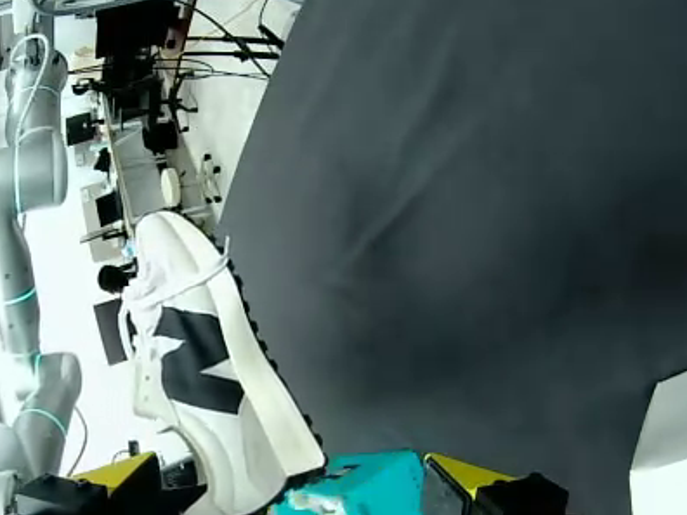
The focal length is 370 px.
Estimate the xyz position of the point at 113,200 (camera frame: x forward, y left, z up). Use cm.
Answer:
(313.7, 225.4, 67.0)

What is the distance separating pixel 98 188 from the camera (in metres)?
3.38

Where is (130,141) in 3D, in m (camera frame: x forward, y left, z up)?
(3.718, 2.447, 1.510)

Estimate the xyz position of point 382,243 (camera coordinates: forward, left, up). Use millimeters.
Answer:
(503, -54, 20)

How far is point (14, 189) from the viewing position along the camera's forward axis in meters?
0.40

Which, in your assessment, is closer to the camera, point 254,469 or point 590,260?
point 254,469

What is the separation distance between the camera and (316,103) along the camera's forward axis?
0.54 metres

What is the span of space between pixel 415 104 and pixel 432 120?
31mm

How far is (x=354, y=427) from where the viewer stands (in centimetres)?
64.6

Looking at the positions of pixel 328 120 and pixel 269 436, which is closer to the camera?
pixel 269 436

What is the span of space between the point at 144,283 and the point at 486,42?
1.328 feet

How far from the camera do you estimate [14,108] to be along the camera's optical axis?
0.45 m

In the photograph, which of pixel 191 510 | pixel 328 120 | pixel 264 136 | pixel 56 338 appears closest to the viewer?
pixel 191 510

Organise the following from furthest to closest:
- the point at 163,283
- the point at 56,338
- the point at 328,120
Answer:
1. the point at 56,338
2. the point at 328,120
3. the point at 163,283

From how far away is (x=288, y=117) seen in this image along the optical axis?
60.8 centimetres

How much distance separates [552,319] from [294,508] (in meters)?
0.74

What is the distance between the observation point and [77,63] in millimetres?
3009

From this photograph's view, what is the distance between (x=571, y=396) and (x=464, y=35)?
389 mm

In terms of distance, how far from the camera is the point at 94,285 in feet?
9.90

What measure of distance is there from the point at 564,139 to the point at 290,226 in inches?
19.77

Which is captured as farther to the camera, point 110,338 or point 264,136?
point 110,338

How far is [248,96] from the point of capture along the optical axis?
2.23 m

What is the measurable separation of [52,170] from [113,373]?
3043mm
